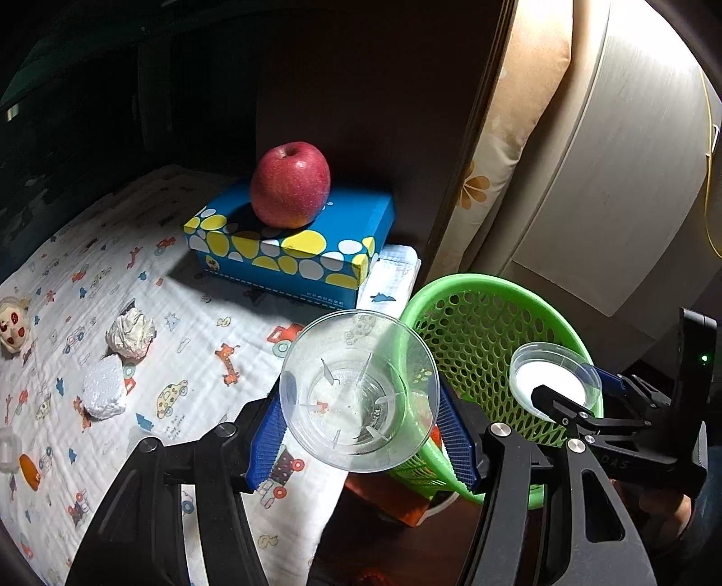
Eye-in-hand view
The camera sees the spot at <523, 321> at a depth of 33.4 cm.
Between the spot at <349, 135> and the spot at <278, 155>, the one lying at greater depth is the spot at <349, 135>.
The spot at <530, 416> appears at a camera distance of 32.9 cm.
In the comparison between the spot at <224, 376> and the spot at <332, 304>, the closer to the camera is the spot at <224, 376>.
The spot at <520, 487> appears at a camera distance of 4.7 cm.
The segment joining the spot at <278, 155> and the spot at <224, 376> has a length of 22.7 cm.
